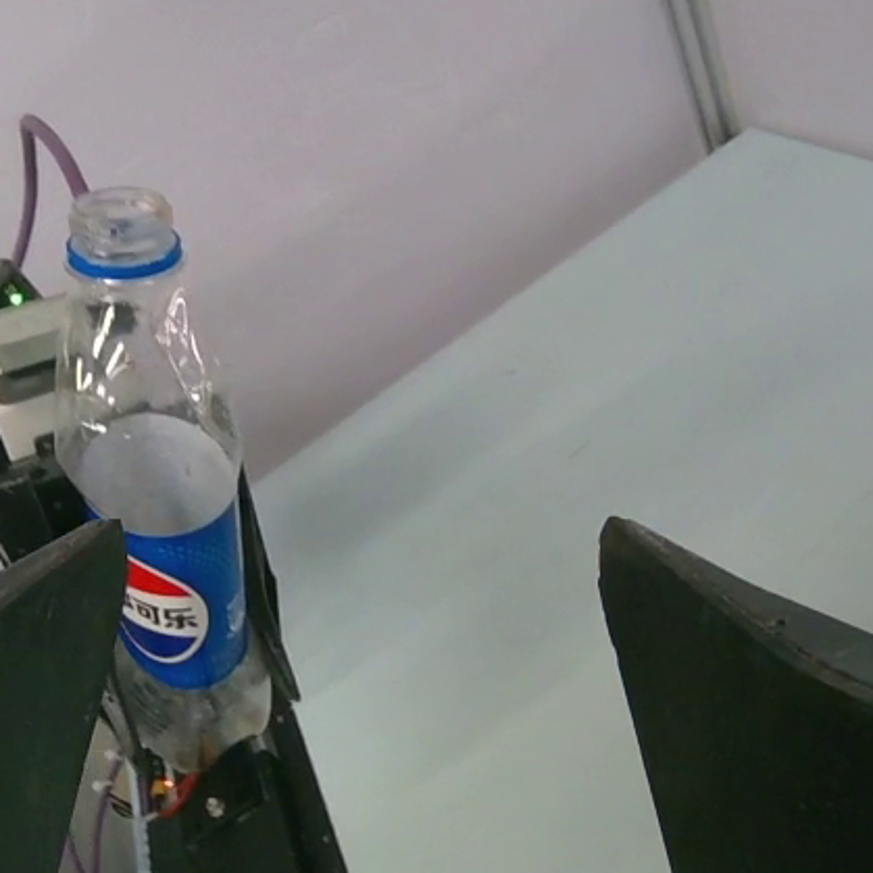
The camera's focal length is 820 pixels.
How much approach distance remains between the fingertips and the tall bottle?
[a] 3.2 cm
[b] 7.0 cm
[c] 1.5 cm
b
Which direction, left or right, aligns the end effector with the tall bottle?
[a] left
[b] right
a
